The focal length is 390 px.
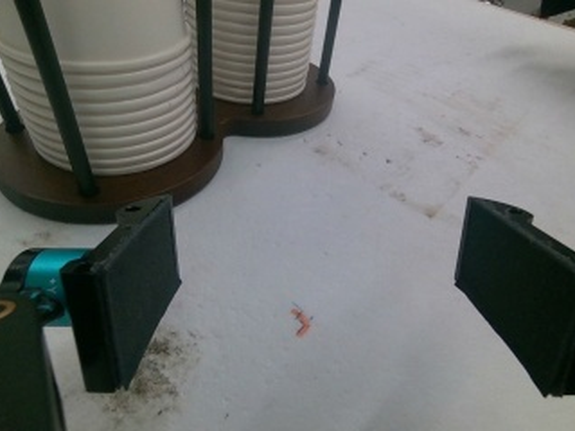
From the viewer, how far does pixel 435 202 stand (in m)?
0.200

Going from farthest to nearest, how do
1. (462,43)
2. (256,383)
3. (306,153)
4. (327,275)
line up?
(462,43)
(306,153)
(327,275)
(256,383)

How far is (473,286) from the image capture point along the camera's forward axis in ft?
0.324

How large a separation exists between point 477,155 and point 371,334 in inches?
6.09

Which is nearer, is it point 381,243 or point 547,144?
point 381,243

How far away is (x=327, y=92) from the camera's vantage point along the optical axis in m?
0.254

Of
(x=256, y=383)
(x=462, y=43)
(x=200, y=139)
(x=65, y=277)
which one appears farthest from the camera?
(x=462, y=43)

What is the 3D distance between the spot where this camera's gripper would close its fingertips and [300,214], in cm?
6.7

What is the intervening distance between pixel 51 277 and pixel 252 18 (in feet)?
0.541

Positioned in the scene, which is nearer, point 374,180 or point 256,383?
point 256,383

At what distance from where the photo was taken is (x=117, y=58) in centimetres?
13.8

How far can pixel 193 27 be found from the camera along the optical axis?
171 millimetres

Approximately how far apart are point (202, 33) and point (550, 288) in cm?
15.3

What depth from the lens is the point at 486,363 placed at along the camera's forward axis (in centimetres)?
13.6

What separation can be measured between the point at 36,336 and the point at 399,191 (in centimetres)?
17.7

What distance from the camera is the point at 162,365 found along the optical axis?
12.1cm

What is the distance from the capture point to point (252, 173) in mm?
199

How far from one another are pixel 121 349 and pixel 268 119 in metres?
0.168

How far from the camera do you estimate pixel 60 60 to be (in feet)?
0.437

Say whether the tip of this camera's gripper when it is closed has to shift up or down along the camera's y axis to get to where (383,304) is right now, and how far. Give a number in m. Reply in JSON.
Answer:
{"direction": "down", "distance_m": 0.026}

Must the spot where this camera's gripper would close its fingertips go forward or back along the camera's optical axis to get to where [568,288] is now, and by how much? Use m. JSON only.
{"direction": "back", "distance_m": 0.044}

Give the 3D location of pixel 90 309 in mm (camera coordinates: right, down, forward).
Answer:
(-35, 17, 68)

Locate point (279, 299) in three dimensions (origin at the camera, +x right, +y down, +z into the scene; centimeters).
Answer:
(-0.3, 3.1, 14.5)

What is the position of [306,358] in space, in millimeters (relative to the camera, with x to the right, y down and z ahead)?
(6, 47, 129)

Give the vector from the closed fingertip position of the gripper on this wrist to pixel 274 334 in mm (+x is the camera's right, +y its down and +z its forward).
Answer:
(-13, 33, 20)
